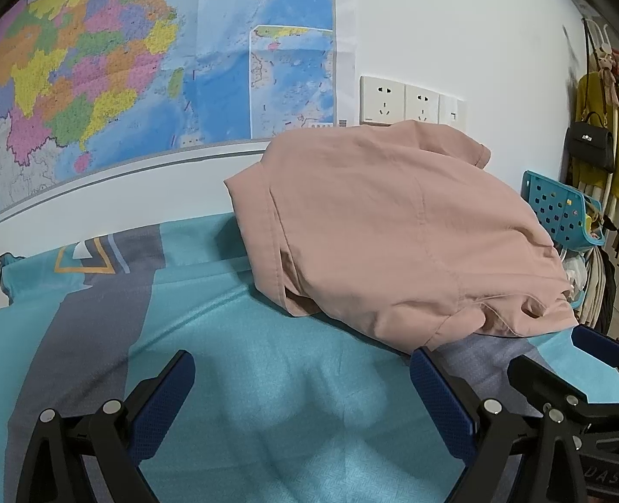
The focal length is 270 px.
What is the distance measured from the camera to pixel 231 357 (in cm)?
21.4

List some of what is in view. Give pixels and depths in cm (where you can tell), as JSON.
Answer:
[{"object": "black handbag", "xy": [593, 142]}, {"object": "wall map", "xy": [106, 88]}, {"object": "pink garment", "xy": [386, 239], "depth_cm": 25.6}]

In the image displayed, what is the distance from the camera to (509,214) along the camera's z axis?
25.6cm

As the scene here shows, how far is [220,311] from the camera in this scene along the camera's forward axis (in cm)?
26.6

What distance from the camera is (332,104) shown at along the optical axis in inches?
15.48

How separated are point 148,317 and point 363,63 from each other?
1.630 ft

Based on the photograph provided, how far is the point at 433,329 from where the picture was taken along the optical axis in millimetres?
200

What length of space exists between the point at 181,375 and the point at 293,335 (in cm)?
15.9

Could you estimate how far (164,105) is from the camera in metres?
0.319

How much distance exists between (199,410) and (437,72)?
0.644m

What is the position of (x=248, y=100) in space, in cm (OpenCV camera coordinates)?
(-9.1, -23.5, 35.7)

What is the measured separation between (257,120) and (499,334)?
1.419ft

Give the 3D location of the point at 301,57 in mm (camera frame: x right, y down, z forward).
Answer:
(-10, -311, 344)

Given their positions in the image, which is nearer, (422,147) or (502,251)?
(502,251)

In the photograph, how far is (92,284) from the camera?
0.308 meters

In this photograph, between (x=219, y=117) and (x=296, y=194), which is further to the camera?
(x=219, y=117)

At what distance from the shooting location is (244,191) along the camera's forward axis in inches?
10.66

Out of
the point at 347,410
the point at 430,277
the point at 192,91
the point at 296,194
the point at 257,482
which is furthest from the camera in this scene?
the point at 192,91
